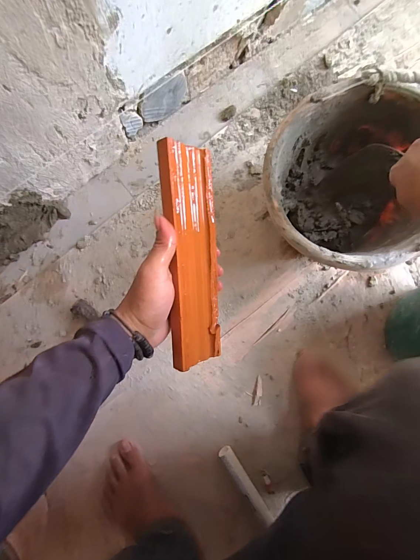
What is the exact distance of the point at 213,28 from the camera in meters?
0.434

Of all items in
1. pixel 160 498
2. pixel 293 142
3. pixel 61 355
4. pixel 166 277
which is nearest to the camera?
pixel 61 355

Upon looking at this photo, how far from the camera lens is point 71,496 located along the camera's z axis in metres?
0.458

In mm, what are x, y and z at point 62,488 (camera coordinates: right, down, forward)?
(-238, 337, 455)

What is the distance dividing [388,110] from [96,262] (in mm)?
504

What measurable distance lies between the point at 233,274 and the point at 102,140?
31.3 centimetres

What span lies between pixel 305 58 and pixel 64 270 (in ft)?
2.046

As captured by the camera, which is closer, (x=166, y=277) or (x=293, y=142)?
(x=166, y=277)

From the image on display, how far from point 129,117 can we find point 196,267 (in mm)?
343

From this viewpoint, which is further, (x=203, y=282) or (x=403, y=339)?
(x=403, y=339)

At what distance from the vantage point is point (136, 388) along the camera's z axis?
491mm

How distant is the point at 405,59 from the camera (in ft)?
1.845

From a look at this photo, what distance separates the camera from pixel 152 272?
0.247 meters

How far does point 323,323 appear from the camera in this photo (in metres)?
0.512

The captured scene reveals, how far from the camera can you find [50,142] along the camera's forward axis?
394 mm

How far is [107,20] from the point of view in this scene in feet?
1.047

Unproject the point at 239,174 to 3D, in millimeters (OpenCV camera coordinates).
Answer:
(54, -197, 529)

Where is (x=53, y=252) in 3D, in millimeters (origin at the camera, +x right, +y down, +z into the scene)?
(-284, -50, 509)

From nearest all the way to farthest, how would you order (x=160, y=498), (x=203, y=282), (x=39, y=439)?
(x=39, y=439) < (x=203, y=282) < (x=160, y=498)

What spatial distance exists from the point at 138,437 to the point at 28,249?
38.5cm

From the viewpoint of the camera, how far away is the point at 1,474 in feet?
0.584

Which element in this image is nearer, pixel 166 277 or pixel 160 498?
pixel 166 277

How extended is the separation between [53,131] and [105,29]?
0.139 metres
